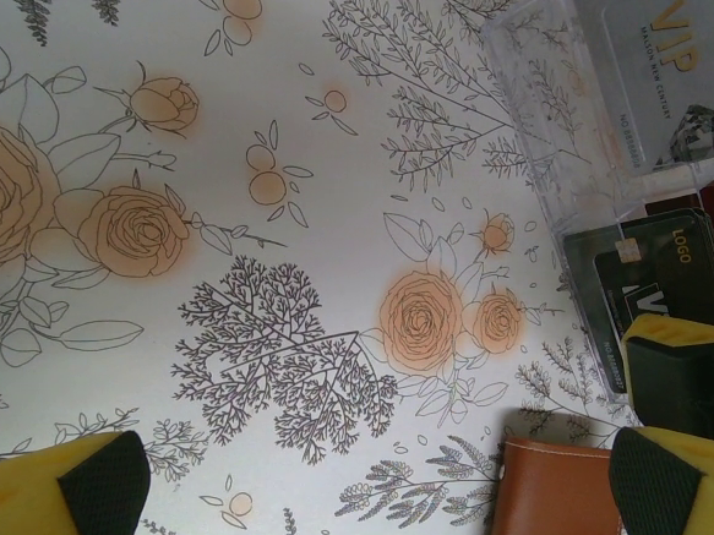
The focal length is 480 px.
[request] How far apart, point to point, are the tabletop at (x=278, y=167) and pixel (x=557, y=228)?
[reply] ~0.143 m
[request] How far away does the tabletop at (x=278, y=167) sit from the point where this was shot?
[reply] ~0.162 m
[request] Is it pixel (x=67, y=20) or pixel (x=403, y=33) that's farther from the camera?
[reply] Pixel (x=403, y=33)
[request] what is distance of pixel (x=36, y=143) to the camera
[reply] ~0.129 m
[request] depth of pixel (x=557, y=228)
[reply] ~0.230 m
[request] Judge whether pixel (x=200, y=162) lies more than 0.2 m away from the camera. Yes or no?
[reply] No
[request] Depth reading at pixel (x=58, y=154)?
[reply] ~0.131 m
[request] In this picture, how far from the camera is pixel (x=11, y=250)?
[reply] ~0.125 m
